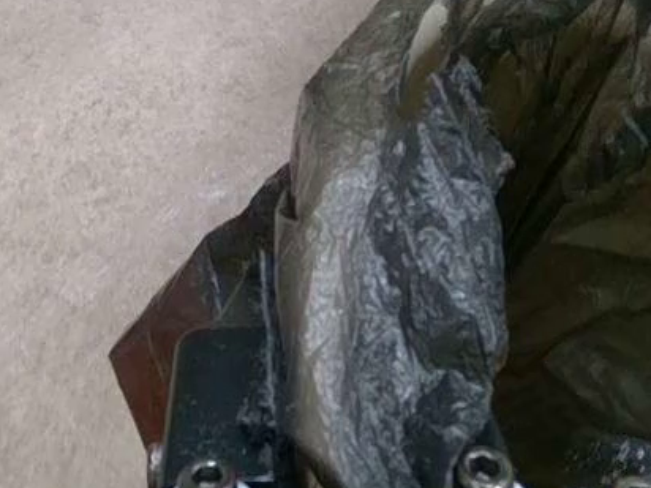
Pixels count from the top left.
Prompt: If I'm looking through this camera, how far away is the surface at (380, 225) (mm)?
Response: 123 mm

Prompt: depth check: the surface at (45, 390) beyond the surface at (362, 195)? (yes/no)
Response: yes

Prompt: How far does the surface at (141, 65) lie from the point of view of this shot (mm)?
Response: 917 mm

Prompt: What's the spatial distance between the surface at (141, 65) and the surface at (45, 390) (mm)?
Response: 399 mm

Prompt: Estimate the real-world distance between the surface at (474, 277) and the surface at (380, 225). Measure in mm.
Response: 16 mm

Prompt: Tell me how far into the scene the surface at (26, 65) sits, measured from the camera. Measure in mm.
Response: 904 mm

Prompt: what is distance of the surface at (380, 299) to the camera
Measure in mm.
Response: 117 mm

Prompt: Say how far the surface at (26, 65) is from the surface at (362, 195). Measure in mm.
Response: 875 mm

